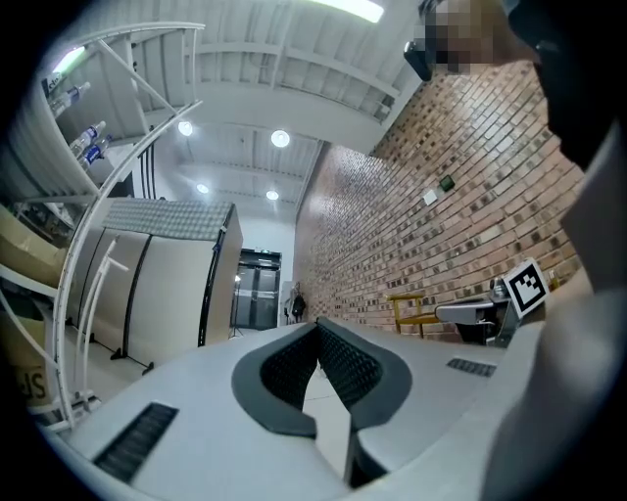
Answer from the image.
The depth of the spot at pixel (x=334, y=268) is 7.3 ft.
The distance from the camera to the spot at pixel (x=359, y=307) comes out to 4.9 ft.
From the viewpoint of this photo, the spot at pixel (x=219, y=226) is 4.3 ft away.
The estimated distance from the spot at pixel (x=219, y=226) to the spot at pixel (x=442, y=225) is 6.0 ft.
